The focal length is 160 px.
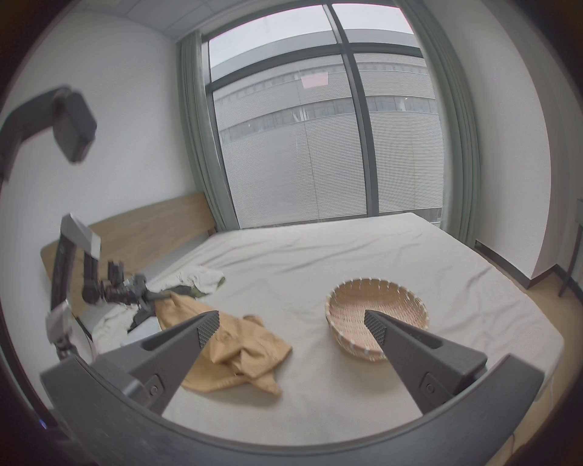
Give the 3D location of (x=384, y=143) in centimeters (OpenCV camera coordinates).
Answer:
(76.9, -74.3, 106.8)

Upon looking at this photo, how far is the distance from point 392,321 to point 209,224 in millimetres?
1739

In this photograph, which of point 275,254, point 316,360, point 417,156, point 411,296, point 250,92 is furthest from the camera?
point 250,92

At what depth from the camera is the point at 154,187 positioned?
39.59 inches

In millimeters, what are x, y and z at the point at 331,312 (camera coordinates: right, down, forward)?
(115, 222, 412)

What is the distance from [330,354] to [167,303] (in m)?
0.470

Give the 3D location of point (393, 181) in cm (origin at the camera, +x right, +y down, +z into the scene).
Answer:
(87.3, -44.9, 115.7)

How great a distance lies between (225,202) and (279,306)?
1.290 m

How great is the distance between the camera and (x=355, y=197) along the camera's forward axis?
1391 millimetres

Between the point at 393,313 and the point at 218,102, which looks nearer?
the point at 393,313

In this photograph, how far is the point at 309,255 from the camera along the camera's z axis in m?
0.838

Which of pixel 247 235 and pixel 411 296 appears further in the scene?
pixel 247 235

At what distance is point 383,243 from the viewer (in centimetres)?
80.1

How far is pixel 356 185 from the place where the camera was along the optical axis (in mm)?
1353

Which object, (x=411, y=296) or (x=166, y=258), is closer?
(x=411, y=296)

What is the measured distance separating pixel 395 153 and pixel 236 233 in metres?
1.601

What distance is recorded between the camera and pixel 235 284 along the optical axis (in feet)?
2.301

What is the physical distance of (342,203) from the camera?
1429 millimetres

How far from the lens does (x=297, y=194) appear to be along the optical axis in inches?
58.16

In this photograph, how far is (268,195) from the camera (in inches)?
60.18

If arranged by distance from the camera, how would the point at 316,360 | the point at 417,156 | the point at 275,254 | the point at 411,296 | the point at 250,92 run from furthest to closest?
the point at 250,92, the point at 417,156, the point at 275,254, the point at 411,296, the point at 316,360

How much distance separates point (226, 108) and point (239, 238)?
1370 mm

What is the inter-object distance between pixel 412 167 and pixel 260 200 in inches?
57.04
